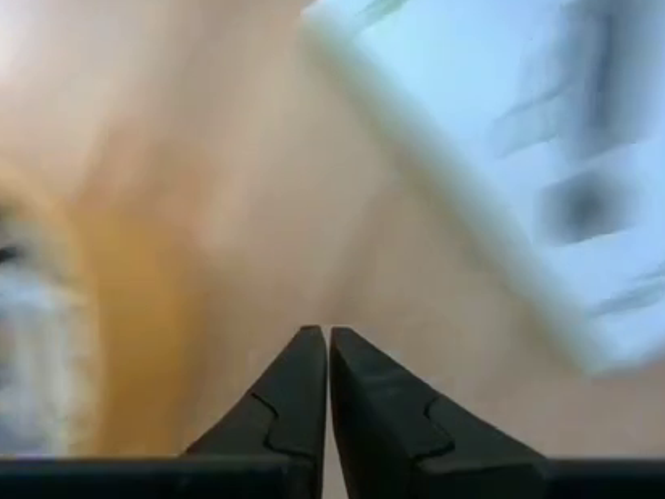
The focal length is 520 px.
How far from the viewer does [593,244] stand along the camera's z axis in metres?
0.144

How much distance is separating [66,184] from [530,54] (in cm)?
14.2

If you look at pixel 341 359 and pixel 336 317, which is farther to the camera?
pixel 336 317

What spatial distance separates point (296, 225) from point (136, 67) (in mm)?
71

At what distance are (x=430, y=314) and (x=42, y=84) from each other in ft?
0.465

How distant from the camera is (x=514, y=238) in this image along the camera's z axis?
5.75 inches

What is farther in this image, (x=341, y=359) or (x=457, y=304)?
(x=457, y=304)

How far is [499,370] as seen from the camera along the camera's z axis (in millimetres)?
148

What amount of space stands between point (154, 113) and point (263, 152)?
0.123 feet

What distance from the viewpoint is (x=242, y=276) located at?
0.157 meters

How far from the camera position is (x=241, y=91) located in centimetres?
15.4

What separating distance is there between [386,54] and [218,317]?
0.091m

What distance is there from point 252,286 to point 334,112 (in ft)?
0.185

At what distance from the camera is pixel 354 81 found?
15.0cm

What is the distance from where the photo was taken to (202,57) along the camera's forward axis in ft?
0.508

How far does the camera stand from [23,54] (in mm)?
162

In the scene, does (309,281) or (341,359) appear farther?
(309,281)

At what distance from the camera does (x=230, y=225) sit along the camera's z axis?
0.156 meters

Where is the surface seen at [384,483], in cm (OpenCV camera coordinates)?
(0.7, 3.0, 6.8)

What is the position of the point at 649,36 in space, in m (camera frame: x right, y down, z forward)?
(0.078, -0.053, 0.139)

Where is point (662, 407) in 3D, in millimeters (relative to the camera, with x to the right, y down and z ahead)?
(85, 41, 144)
